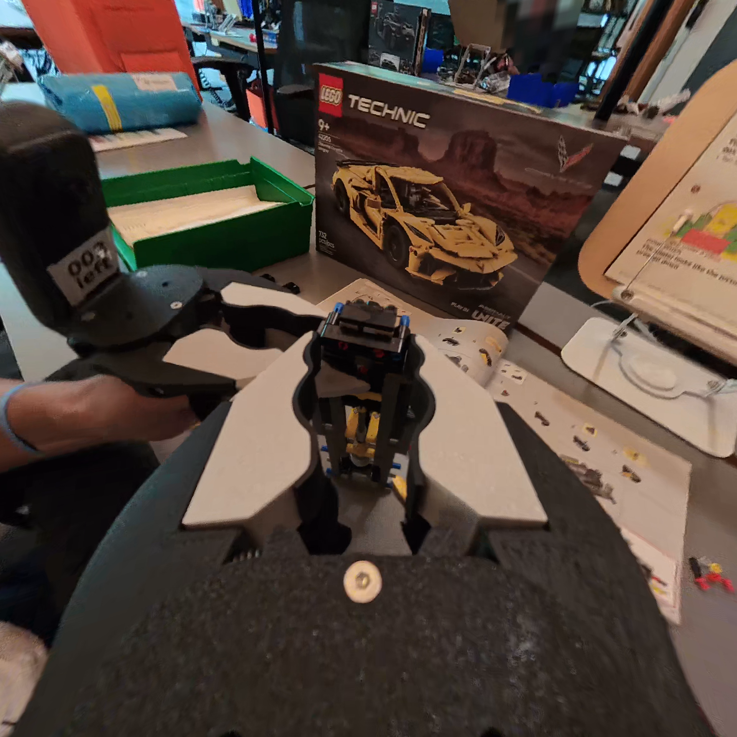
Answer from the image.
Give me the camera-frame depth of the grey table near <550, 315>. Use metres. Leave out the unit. 0.542
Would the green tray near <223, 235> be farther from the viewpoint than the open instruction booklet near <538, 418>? yes
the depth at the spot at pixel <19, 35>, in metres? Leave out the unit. 1.601
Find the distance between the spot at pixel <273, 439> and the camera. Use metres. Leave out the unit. 0.080
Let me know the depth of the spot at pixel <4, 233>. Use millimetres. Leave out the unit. 125
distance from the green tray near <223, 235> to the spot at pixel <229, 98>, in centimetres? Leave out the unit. 447.6
